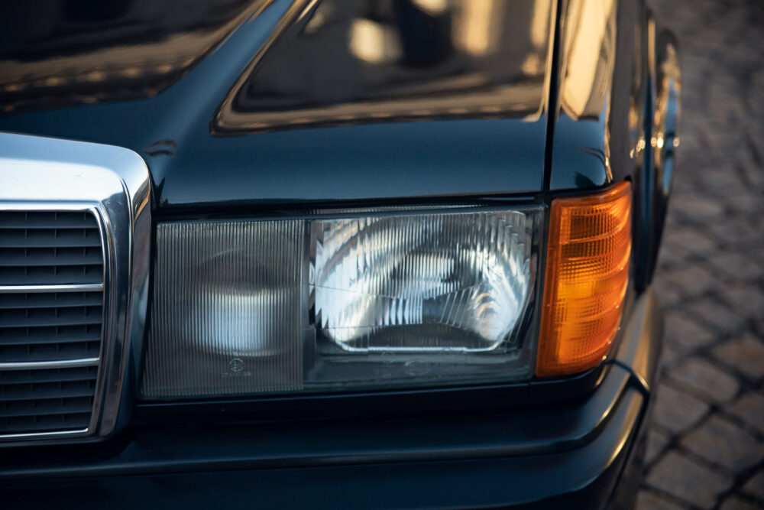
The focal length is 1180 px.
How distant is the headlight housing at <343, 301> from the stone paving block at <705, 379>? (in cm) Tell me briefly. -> ~104.2 cm
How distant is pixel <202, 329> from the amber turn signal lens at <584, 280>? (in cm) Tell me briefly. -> ~37.7 cm
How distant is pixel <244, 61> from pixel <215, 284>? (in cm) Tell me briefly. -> ~22.3 cm
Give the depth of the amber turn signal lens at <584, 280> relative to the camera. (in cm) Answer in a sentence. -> Its depth is about 115.5 cm.
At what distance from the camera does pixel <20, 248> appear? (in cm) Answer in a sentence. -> I'd say 109.6 cm.
